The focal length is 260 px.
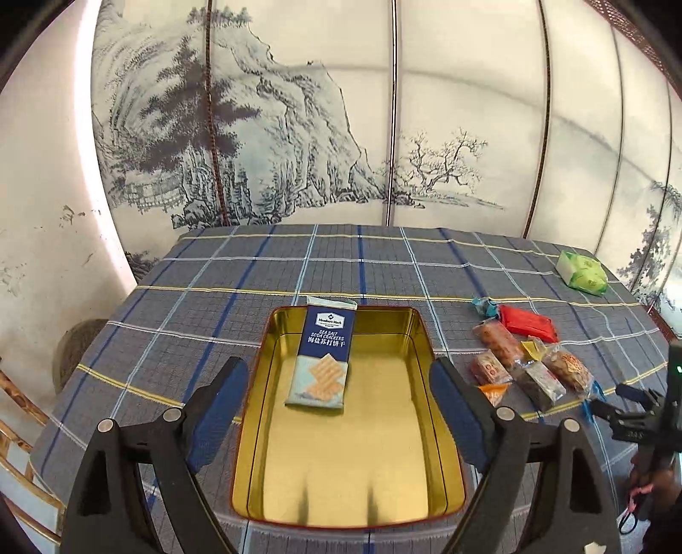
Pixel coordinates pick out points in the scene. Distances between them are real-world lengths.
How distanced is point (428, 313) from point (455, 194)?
501 millimetres

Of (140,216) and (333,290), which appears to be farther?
(140,216)

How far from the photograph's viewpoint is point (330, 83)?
523mm

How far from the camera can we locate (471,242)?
0.582 m

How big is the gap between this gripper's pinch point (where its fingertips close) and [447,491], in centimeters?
16.6

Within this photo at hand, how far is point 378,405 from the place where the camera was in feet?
0.858

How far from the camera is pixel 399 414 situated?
25.2 cm

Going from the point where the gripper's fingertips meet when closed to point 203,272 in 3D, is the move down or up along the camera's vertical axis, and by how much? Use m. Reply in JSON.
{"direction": "up", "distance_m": 0.069}

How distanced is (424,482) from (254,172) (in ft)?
2.501

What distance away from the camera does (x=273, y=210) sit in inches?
28.94

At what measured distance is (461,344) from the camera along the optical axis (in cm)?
32.4

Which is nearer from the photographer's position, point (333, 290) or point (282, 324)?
point (282, 324)

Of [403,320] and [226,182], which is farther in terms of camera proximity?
[226,182]

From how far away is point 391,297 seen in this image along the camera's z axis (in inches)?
15.97

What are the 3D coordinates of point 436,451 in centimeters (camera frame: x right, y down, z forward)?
(9.4, 15.5, 20.6)

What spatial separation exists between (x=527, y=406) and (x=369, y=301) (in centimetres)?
27.3

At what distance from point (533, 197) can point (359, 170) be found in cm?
58.3

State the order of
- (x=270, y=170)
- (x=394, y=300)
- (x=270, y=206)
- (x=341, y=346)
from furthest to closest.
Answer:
(x=270, y=206) > (x=270, y=170) > (x=394, y=300) > (x=341, y=346)

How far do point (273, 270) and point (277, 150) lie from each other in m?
0.380

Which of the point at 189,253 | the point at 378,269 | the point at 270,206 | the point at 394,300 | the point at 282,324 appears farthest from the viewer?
the point at 270,206

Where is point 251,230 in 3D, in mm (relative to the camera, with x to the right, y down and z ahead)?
(-220, -149, 622)

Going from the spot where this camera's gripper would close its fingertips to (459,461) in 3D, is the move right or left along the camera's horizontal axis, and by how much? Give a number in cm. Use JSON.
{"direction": "right", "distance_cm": 9.4}

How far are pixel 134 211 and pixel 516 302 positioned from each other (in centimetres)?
110.1

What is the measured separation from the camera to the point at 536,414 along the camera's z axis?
8.75 inches

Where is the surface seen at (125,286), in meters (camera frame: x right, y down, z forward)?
(-0.902, -0.014, 0.839)

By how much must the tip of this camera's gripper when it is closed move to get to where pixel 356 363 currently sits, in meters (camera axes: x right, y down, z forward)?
(0.021, 0.054, 0.176)

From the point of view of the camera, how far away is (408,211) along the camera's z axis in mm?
742
